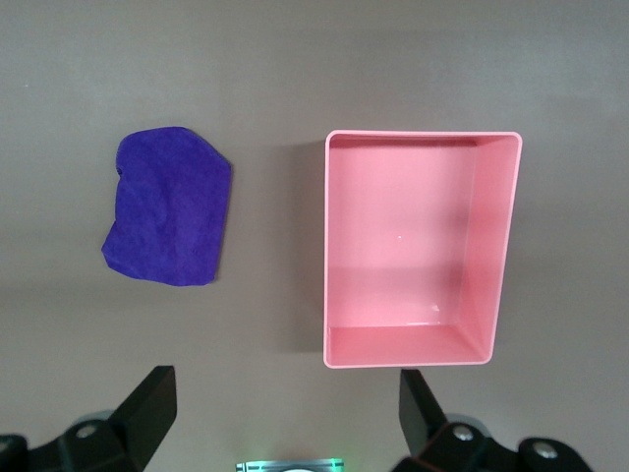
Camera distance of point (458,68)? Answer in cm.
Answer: Close to 53.2 centimeters.
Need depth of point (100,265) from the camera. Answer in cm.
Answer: It's roughly 58.5 centimeters from the lens.
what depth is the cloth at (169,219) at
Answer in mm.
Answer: 564 millimeters from the camera.
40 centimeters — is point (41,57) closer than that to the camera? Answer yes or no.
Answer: No.
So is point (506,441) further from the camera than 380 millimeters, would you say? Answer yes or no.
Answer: Yes.
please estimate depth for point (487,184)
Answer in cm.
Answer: Depth: 53.1 centimeters.
